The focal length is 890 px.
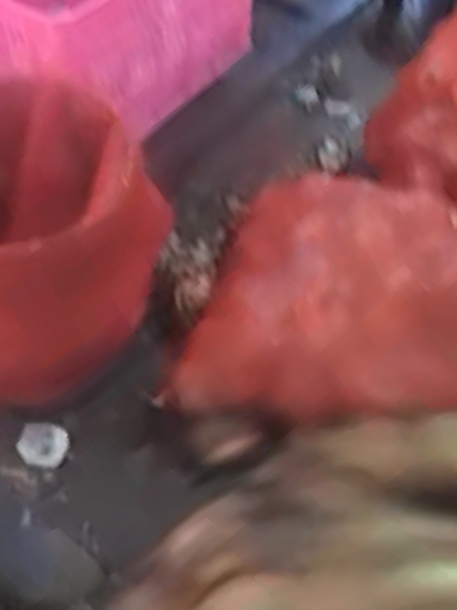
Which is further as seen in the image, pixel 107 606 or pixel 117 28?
pixel 117 28

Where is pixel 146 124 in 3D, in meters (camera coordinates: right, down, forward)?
(-0.129, -0.283, 1.416)

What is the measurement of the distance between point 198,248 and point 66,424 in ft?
1.280

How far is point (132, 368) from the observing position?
117.1 centimetres

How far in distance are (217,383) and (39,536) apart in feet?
0.987

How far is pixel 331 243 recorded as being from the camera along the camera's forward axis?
3.858 ft

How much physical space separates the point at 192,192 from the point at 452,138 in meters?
0.431

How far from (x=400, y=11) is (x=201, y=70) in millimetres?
618

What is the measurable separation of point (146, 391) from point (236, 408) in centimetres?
12.8

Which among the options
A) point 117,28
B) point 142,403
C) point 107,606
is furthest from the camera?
point 117,28

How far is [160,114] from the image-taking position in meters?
1.425

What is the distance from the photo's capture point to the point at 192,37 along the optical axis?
1.452m

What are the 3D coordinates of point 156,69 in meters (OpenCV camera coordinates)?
(-0.109, -0.353, 1.359)

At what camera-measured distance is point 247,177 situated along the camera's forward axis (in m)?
1.609

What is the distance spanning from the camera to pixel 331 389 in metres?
1.101

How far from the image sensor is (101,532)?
112.3cm

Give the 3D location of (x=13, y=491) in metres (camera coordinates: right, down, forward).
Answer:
(-0.286, 0.249, 1.164)

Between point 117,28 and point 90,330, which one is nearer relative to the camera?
point 90,330

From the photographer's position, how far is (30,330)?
1148mm

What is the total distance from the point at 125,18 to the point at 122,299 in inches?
22.40

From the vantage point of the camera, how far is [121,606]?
3.476 ft

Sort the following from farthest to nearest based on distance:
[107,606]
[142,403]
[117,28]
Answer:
[117,28], [142,403], [107,606]

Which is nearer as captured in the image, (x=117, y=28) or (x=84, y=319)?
(x=84, y=319)
